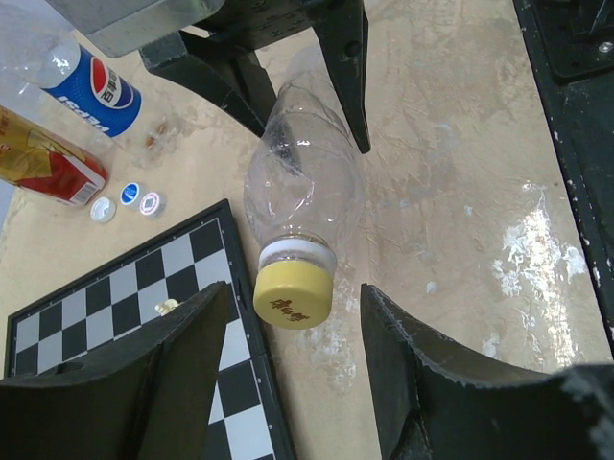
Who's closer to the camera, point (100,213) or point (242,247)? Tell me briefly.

That's point (242,247).

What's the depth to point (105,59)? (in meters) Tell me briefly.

It's about 0.592 m away.

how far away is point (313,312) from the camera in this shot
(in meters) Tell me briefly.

The camera is 0.139 m from point (313,312).

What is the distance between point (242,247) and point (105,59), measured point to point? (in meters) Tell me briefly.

0.457 m

